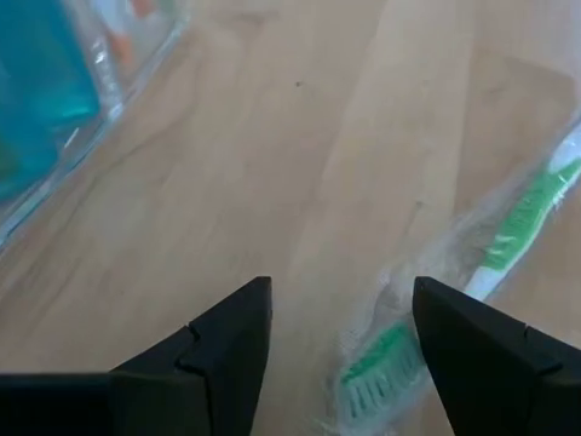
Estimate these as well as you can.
wrapped green toothbrush visible?
=> yep
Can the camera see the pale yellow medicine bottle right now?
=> nope
